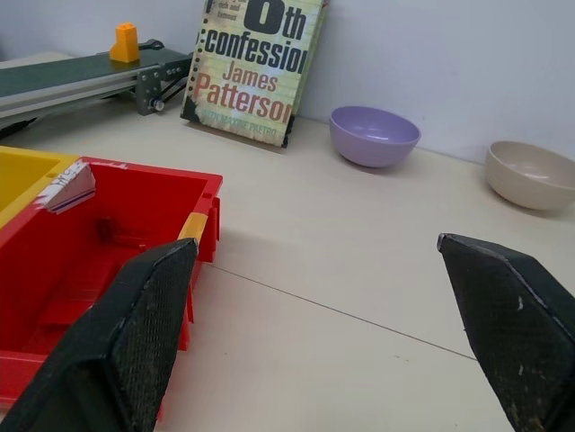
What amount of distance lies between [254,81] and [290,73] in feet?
0.175

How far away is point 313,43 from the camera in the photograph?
495mm

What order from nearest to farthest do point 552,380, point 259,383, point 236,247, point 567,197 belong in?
point 552,380, point 259,383, point 236,247, point 567,197

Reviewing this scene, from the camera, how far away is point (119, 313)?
2.45 inches

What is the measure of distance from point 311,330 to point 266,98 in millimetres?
346

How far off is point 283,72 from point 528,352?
0.487 meters

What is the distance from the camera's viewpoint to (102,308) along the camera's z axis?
0.064 meters

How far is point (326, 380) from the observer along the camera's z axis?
0.817 ft

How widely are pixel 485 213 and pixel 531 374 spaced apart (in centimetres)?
45.3

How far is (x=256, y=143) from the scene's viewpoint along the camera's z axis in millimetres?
538

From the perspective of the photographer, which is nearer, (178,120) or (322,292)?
(322,292)

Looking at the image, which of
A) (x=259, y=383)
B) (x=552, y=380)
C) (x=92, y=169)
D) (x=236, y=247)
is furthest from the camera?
(x=236, y=247)

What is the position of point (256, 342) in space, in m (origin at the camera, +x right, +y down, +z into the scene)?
(-0.019, 0.094, 0.265)

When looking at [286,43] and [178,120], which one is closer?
[286,43]

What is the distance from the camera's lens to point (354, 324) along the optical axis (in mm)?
292

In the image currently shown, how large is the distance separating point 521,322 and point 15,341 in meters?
0.267

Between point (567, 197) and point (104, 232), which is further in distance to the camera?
point (567, 197)

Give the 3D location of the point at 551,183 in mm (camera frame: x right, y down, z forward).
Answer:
(391, -49, 509)

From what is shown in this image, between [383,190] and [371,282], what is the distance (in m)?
0.179

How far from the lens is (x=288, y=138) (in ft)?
1.861

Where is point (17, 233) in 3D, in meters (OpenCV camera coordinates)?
(-0.161, 0.010, 0.213)

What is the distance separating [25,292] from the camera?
0.224 meters

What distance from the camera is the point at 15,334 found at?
218 millimetres
